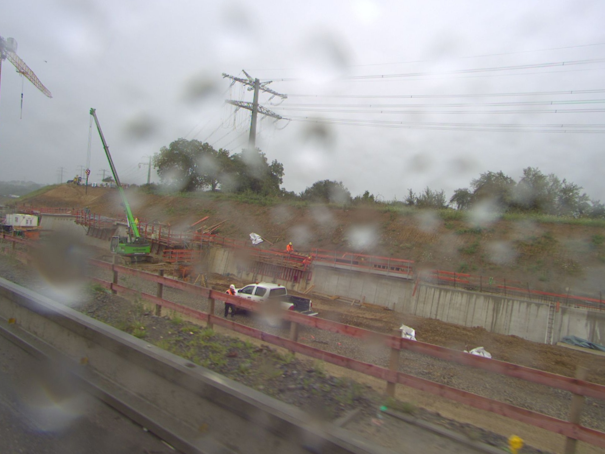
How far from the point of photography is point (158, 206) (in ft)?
224

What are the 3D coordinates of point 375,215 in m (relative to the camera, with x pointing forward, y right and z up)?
(41.51, 8.19, 1.18)

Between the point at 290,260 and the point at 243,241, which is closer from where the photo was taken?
the point at 290,260

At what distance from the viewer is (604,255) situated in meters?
26.6

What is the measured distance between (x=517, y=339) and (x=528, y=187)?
3028 centimetres

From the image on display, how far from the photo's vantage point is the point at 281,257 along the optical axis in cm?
3644

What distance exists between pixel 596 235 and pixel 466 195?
23.1m

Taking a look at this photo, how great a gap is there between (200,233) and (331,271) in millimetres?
19979

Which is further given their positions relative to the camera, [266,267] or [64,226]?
[64,226]

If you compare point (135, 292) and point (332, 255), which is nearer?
point (135, 292)

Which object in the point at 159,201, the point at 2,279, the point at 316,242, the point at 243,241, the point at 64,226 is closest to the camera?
the point at 2,279

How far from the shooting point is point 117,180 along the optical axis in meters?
42.6

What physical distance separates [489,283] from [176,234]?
124ft

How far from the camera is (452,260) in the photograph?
31212mm

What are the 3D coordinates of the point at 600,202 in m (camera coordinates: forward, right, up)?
(41.77, 34.79, 2.73)

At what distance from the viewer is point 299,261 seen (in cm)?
3507

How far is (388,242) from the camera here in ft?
118

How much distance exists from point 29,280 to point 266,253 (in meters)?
35.1

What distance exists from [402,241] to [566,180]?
28172mm

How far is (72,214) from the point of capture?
65500 millimetres

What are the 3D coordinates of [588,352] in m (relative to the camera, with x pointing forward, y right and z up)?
(20.60, 16.60, -6.99)

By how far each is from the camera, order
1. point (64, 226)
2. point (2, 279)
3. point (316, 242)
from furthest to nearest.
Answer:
1. point (64, 226)
2. point (316, 242)
3. point (2, 279)

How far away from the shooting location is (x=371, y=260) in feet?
102
